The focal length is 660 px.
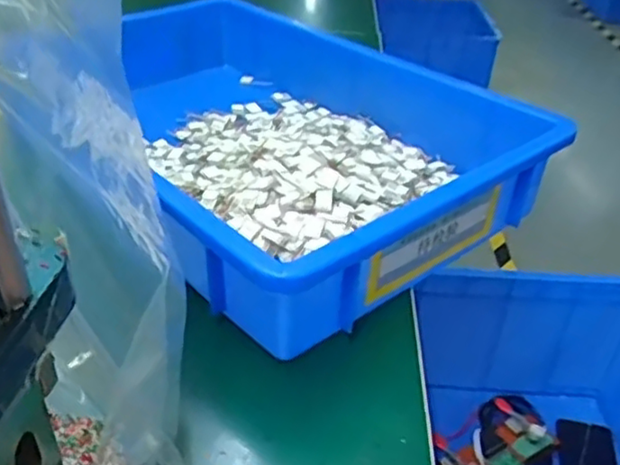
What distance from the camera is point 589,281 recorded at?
89.3cm

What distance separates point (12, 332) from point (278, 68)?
552mm

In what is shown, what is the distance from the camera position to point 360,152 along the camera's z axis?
537 mm

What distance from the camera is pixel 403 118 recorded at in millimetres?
562

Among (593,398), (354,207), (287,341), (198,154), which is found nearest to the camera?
(287,341)

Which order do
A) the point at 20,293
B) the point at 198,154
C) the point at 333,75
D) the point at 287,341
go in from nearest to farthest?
1. the point at 20,293
2. the point at 287,341
3. the point at 198,154
4. the point at 333,75

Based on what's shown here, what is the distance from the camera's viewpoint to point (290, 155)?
1.670 ft

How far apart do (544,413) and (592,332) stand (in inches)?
6.10

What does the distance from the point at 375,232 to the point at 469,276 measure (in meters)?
0.576

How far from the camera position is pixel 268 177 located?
49.3cm

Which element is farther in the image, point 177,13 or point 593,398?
point 593,398

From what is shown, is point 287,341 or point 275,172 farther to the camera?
point 275,172

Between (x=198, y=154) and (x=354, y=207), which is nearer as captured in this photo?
(x=354, y=207)

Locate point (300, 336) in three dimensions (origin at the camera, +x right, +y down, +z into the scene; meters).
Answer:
(-0.005, 0.059, 0.373)

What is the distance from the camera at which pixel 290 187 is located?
1.596 feet

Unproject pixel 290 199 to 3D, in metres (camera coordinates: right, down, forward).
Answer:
(-0.014, -0.024, 0.484)

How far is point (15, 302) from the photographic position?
6.13 inches

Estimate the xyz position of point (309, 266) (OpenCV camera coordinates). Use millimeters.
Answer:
(0, 17, 340)

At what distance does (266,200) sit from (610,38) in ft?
6.863

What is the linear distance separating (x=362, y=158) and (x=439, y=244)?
0.418 ft

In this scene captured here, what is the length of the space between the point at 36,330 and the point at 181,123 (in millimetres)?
461

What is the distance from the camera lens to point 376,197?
0.486m

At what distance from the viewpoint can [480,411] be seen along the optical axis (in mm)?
966
